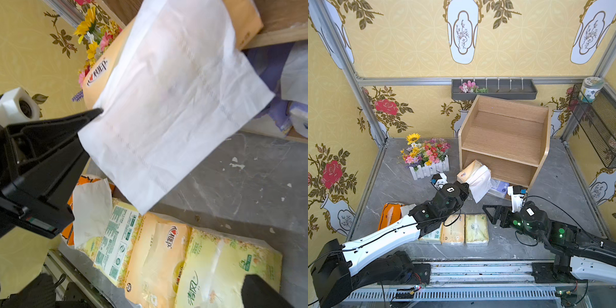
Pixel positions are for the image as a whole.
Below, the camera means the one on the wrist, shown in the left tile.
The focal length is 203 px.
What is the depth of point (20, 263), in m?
0.620
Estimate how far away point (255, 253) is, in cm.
20.7
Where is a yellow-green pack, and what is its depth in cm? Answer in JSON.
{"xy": [224, 284], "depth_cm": 21.1}
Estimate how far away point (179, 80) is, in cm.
12.7
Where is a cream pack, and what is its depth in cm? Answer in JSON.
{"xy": [159, 256], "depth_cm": 27.8}
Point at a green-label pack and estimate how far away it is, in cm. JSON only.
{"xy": [118, 237], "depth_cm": 34.6}
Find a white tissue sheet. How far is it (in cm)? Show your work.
Position in the image: (171, 113)
Opposite edges: (125, 42), (217, 146)
Size in the image = √((217 - 125)² + (146 - 42)²) = 139 px
Real size ≈ 9.2 cm
Depth = focal length × real size / size in the image = 203 × 9.2 / 139 = 13.4 cm
